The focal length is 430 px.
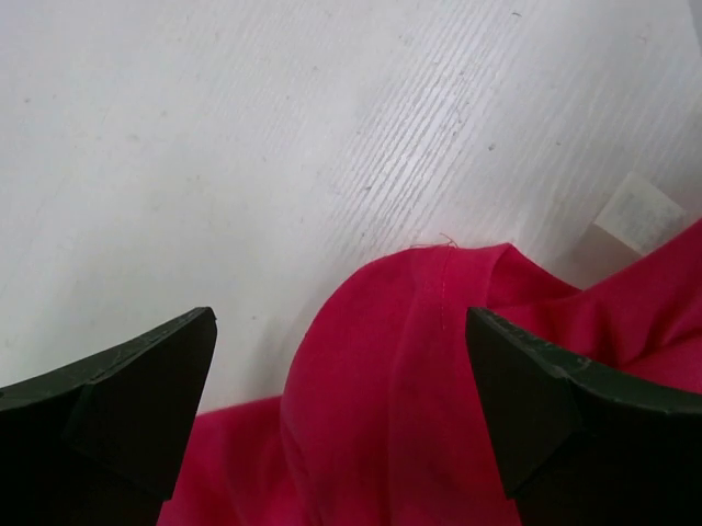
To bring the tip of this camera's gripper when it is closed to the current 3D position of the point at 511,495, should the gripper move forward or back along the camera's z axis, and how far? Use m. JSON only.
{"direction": "back", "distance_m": 0.040}

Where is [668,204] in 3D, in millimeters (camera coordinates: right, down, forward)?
(130, -27, 175)

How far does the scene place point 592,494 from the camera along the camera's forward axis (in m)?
0.073

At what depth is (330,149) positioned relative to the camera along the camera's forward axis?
19.8cm

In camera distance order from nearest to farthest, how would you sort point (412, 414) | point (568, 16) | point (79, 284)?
point (412, 414) < point (568, 16) < point (79, 284)

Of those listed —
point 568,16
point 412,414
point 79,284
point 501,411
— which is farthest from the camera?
point 79,284

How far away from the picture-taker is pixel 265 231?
7.99 inches

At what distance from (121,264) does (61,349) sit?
0.055 m

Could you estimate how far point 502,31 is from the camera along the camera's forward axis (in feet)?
0.612

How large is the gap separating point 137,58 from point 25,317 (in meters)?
0.146

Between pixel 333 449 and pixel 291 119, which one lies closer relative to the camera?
pixel 333 449

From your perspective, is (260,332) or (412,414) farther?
(260,332)

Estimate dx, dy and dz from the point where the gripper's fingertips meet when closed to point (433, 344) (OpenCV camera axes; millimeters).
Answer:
(36, 12, 13)

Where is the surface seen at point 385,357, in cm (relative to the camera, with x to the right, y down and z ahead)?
(1.3, 3.6, 17.4)

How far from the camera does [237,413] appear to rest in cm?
19.6

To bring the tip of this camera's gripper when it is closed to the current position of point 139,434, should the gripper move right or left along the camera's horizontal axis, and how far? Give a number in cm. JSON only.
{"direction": "left", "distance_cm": 4.4}

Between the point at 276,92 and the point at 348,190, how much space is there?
0.059 metres

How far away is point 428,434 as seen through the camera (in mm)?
159

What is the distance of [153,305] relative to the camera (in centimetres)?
21.2

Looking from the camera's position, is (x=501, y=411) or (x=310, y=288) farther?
(x=310, y=288)

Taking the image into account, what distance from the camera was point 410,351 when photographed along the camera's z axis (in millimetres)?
166

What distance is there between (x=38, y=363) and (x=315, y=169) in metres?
0.177

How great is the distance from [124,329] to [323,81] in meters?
0.156

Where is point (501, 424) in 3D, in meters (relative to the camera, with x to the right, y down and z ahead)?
(0.040, 0.042, 0.115)

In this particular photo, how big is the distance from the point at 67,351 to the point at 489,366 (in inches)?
8.29

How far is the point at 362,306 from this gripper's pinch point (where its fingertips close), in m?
0.034

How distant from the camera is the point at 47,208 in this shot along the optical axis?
0.222m
